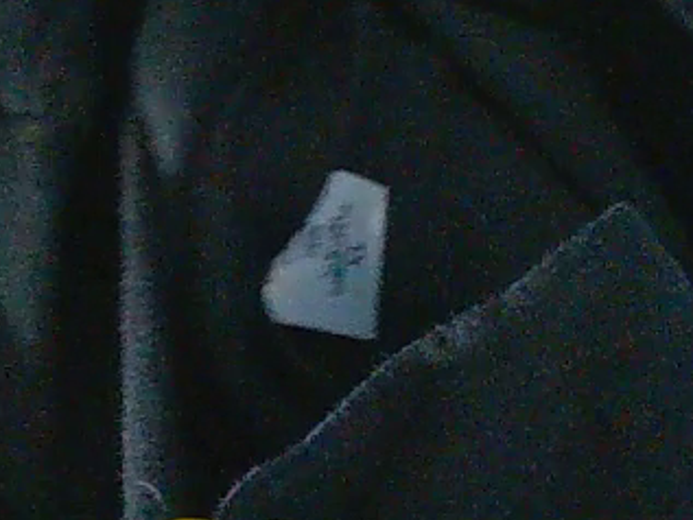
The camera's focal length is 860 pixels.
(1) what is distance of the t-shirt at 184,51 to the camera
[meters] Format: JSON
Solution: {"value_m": 0.175}
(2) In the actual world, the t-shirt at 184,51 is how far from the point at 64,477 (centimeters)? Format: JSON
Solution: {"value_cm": 8.8}
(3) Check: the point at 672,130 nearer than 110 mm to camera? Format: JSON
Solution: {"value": false}
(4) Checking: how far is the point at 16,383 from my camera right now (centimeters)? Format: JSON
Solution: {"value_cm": 14.9}
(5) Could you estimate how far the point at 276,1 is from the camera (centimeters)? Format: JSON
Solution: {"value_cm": 18.9}
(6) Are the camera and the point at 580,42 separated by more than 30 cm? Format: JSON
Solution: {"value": false}
